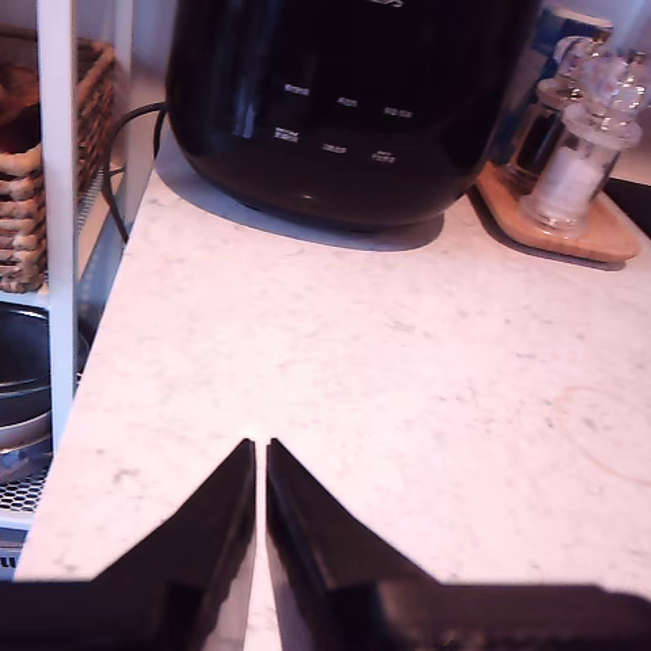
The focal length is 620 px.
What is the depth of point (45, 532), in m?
0.228
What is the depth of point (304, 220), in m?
0.450
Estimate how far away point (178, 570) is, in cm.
8.1
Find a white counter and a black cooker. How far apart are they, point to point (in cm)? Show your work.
White counter: pixel (377, 368), depth ≈ 34.0 cm
Black cooker: pixel (350, 95), depth ≈ 36.4 cm
Gap in the image plane ≈ 15.9 cm
Depth gap = 36.4 - 34.0 = 2.4 cm
Total distance = √(gap in the image plane² + depth gap²) = √(15.9² + 2.4²) = 16.1 cm
